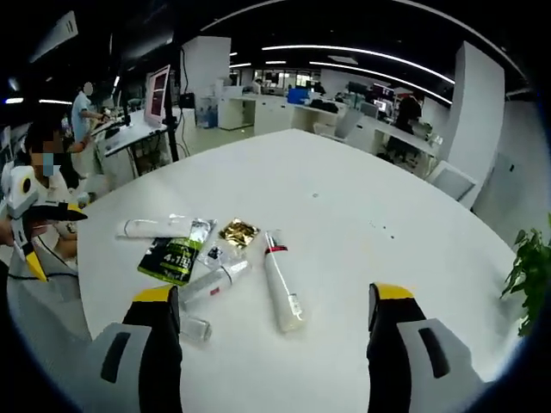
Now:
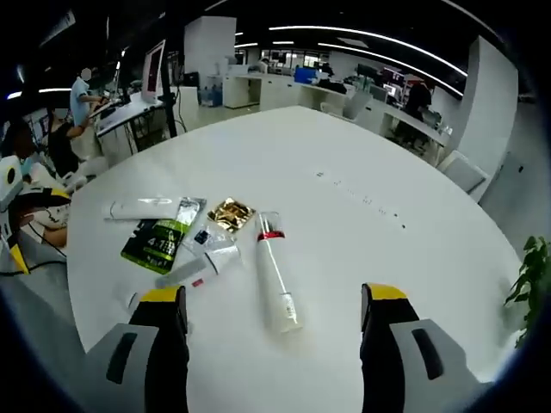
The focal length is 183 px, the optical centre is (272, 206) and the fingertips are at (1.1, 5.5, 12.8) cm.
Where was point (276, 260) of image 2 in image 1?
[280, 269]
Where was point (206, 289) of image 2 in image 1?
[222, 296]
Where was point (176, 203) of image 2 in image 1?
[188, 223]
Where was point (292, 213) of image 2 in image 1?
[293, 229]
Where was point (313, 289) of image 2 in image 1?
[314, 293]
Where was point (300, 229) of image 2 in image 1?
[302, 244]
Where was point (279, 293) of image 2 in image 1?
[285, 296]
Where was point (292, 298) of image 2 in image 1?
[296, 298]
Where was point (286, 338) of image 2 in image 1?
[292, 334]
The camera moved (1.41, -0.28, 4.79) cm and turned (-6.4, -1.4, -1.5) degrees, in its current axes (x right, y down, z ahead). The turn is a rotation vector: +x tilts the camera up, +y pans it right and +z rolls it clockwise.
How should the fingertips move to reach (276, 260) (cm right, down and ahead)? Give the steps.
Match in image 1: (280, 269)
Lens distortion: too large to triangulate
Depth by eye ≈ 21.3 cm
Right of the camera = (x − centre x) × depth ÷ focal length = (276 − 272) × 21.3 ÷ 183 = 0.5 cm
Down from the camera = (y − centre y) × depth ÷ focal length = (260 − 206) × 21.3 ÷ 183 = 6.3 cm
From the fingertips = (right, down, depth) − fingertips = (0.5, 6.3, 21.3) − (1.1, 5.5, 12.8) = (-0.6, 0.8, 8.5) cm
Between the fingers? no
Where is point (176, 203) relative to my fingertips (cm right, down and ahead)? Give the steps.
Match in image 1: (188, 223)
Lens distortion: too large to triangulate
Depth by eye ≈ 30.3 cm
Right of the camera ≈ -17.8 cm
Down from the camera ≈ -0.6 cm
From the fingertips = (right, down, depth) − fingertips = (-17.8, -0.6, 30.3) − (1.1, 5.5, 12.8) = (-18.9, -6.1, 17.5) cm
Between the fingers? no
